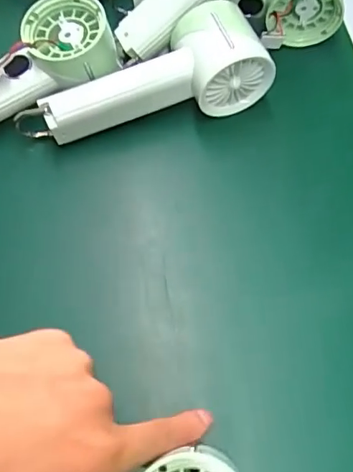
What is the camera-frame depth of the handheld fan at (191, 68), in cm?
37.0
